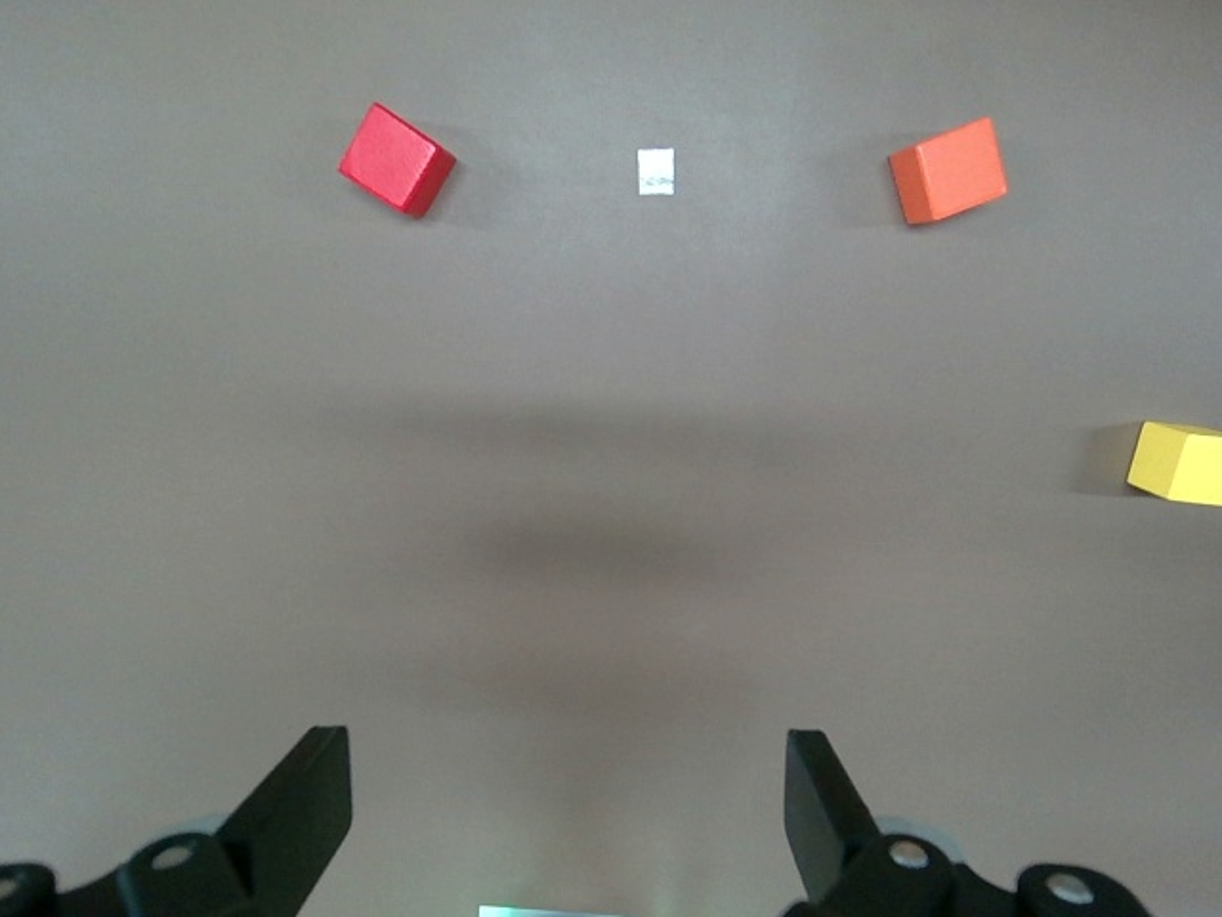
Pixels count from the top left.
is the angle thinner than 0.025 m across
Answer:
No.
distance camera the angle
I need it in m. Just the number.
Answer:
0.464
